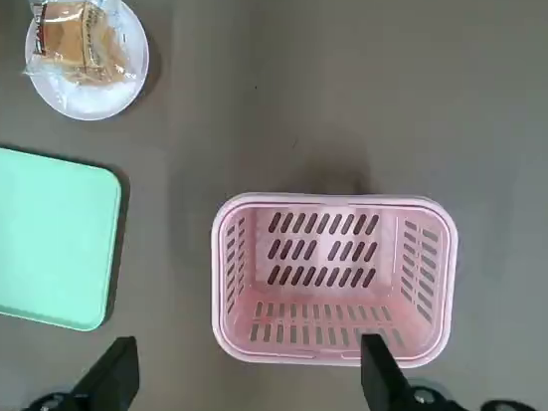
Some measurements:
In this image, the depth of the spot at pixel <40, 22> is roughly 45.8 cm.
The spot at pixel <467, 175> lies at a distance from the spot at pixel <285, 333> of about 34.5 cm.
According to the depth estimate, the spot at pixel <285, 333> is 49.9 cm from the camera.
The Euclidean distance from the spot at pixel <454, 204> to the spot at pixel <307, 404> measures 39.0 cm.
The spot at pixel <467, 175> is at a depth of 56.0 cm.
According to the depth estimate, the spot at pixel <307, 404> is 62.2 cm from the camera.
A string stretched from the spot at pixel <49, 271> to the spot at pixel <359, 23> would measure 60.6 cm.
